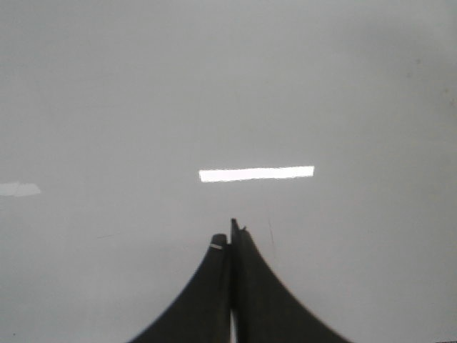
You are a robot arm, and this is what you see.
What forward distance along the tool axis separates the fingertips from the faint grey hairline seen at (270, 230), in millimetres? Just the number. 220
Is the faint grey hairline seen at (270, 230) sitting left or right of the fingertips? right
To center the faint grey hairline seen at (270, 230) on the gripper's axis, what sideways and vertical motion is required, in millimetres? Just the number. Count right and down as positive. [42, 123]
